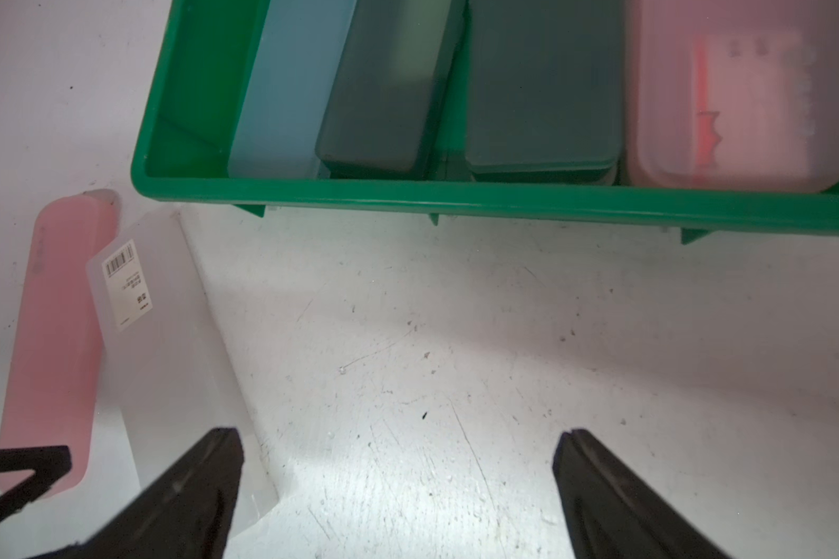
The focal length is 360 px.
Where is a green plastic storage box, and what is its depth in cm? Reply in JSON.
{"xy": [408, 200], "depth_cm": 16.9}
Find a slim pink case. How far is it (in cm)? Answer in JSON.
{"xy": [59, 337], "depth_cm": 27.9}
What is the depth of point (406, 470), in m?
0.20
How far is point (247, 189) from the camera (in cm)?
19.4
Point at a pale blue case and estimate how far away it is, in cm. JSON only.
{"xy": [298, 71], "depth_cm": 25.4}
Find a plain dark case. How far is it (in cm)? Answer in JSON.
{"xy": [540, 54], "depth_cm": 18.0}
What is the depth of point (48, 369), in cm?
27.4
